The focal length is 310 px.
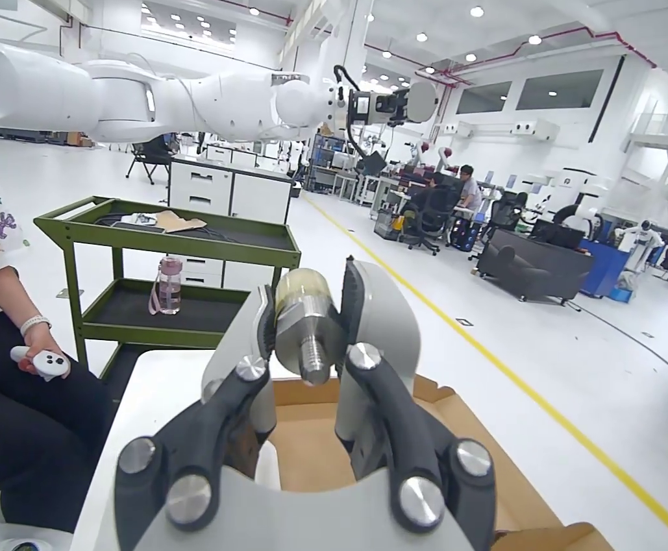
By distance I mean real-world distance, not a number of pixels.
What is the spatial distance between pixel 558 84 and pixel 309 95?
6.968 metres

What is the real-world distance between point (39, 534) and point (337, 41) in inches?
208.37

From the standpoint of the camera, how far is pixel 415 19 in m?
5.266

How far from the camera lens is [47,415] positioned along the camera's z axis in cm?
58.5

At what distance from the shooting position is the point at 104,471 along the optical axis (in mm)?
419

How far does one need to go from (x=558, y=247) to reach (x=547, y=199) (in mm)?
820

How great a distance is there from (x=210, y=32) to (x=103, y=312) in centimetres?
746.3

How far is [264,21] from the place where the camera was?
6.132 metres

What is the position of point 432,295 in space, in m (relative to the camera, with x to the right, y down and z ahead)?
(0.896, 0.186, 2.923)

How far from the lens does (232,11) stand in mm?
6008

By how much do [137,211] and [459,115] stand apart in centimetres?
734.5

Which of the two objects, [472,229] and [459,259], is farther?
[472,229]

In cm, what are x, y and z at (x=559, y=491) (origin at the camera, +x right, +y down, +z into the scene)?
(94.0, 89.6, 121.8)

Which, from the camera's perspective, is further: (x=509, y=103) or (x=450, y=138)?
(x=450, y=138)

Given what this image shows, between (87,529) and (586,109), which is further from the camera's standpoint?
(586,109)

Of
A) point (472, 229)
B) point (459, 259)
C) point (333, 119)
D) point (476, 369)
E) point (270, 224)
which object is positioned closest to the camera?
point (333, 119)

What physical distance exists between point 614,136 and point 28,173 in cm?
801.1

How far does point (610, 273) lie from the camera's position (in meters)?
3.757

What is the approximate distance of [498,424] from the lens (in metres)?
1.522

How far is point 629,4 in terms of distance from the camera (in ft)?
9.965

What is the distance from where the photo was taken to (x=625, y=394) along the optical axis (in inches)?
79.46

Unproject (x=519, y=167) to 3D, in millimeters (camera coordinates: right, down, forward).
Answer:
(3395, -1999, 5765)

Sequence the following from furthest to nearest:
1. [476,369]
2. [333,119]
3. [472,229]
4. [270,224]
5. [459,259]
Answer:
1. [472,229]
2. [459,259]
3. [476,369]
4. [270,224]
5. [333,119]
